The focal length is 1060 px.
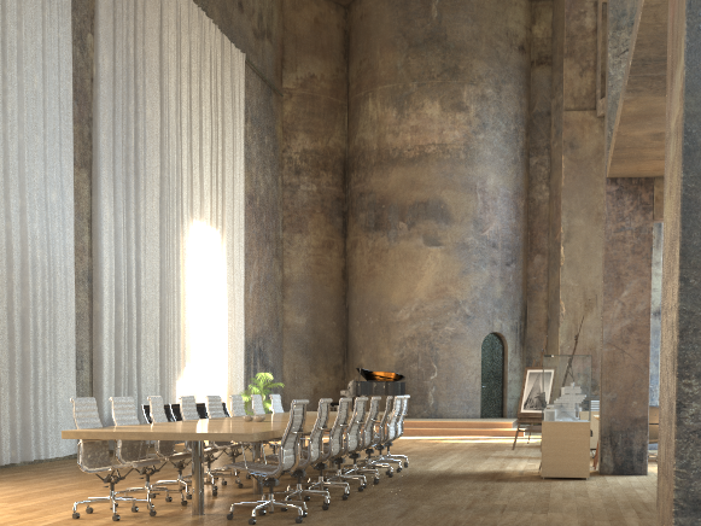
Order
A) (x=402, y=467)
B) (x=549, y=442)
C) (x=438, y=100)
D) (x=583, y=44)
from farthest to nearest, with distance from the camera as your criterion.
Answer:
1. (x=438, y=100)
2. (x=583, y=44)
3. (x=402, y=467)
4. (x=549, y=442)

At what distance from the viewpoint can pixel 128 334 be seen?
18278mm

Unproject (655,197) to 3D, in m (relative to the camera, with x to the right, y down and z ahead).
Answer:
(3.93, -0.83, 13.87)

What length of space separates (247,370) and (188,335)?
4.61m

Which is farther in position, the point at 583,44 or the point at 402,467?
the point at 583,44

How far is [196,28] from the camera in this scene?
73.4ft

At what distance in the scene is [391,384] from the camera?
26.4 m

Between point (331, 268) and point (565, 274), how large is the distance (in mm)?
10027

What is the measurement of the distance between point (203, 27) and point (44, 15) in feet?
22.9

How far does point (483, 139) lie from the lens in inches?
1119

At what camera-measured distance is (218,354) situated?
22.9 m

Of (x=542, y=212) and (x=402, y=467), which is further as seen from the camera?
(x=542, y=212)

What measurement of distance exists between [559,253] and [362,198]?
17.9ft

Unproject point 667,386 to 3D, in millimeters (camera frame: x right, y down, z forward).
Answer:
(2028, 776, 6679)

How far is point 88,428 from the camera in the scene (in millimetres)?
8938

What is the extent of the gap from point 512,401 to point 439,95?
813cm

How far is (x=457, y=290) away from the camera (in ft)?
91.3

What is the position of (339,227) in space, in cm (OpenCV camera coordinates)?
(-29, -94, 3008)

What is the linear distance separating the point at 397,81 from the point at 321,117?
7.93 feet

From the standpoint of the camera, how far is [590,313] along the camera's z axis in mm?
20659

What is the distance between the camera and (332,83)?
99.3 feet

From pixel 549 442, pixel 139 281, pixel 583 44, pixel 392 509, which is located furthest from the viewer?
pixel 583 44

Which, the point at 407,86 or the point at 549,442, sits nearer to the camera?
the point at 549,442
